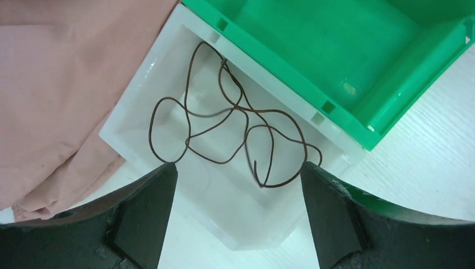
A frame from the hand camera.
How much left-right adjustment before the fingers are lined up with the green plastic bin @ (358, 52), in cm? Positive means right.
Answer:
10.8
Would the hand remain short of the pink cloth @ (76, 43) following a 20 cm forward move along its axis? Yes or no?
Answer:
No.
What forward distance along the approach axis separates the fingertips from the green plastic bin @ (358, 52), in cm?
Answer:
11.3
In order to align with the pink cloth, should the arm translate left or right?
Answer:
left
The gripper tips — how far from the white bin @ (248, 214), in cm?
Answer:
9.1
